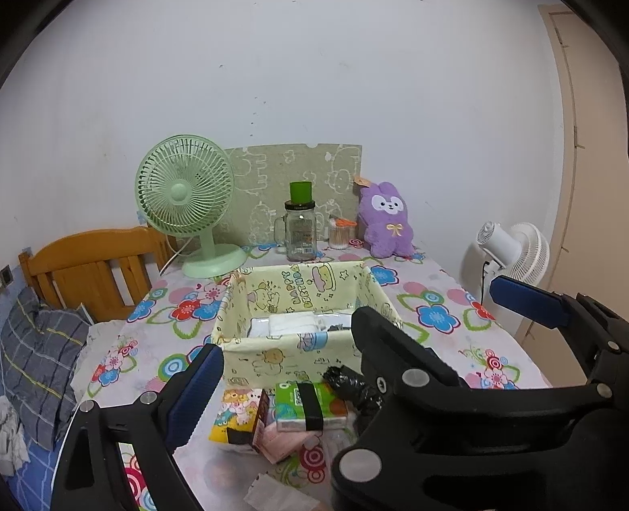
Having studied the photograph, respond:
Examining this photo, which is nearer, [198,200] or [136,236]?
[198,200]

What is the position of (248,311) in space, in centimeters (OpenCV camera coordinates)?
(-10.1, 8.4, 36.1)

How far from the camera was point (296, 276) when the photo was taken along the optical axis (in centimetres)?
35.9

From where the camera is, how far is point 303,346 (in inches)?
8.73

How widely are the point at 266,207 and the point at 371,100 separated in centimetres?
43.5

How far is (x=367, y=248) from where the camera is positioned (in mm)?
671

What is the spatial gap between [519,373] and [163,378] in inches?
20.38

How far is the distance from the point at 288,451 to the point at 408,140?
2.544 ft

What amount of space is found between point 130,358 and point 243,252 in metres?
0.393

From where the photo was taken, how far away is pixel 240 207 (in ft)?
2.210

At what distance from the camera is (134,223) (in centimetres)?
62.6

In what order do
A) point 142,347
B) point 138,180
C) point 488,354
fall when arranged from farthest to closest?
point 138,180 > point 142,347 > point 488,354

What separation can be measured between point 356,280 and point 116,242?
73.8 centimetres

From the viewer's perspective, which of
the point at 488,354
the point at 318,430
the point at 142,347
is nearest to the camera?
the point at 318,430

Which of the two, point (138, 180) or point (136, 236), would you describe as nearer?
point (138, 180)

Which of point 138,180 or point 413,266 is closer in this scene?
point 138,180

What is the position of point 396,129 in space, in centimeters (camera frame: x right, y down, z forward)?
(23.6, -37.4, 63.5)

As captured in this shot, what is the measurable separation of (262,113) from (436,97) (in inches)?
20.87

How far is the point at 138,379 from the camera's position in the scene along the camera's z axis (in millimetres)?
257

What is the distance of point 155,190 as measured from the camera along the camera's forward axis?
1.328 feet

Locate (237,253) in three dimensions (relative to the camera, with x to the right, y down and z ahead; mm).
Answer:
(-194, -6, 610)

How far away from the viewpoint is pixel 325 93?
1.885ft

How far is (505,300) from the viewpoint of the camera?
118 mm
